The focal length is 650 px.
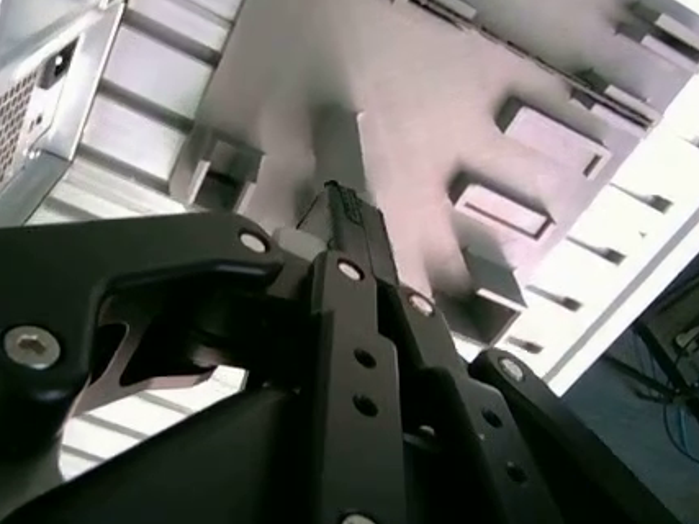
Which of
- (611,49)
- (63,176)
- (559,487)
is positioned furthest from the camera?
(63,176)

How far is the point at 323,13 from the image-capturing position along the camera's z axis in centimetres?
31.3

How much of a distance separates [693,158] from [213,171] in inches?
10.37

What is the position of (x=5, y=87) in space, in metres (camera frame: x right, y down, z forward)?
(-0.099, -0.050, 0.179)

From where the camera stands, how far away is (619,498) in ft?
0.330

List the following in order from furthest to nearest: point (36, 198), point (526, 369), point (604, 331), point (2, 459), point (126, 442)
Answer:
point (126, 442) > point (604, 331) > point (36, 198) > point (526, 369) > point (2, 459)

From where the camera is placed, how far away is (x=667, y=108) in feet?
1.168

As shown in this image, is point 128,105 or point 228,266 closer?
point 228,266

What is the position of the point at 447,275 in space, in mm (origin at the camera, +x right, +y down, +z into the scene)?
(58, 8, 397)

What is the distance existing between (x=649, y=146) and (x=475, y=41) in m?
0.119

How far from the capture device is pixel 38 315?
0.254 feet

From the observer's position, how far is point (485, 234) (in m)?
0.383

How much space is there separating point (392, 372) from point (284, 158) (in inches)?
10.49

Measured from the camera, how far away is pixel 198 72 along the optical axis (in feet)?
1.083

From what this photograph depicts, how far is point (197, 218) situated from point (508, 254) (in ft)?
0.984

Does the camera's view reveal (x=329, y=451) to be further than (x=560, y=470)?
No

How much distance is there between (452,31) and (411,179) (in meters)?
0.080

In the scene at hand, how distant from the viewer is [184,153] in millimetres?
349

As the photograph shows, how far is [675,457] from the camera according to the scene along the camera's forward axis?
5.481 feet

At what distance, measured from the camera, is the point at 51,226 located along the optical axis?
94 millimetres

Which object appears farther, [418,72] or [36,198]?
[418,72]

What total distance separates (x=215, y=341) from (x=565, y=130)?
273 mm

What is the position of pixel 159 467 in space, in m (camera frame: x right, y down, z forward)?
(-0.021, 0.023, 0.070)
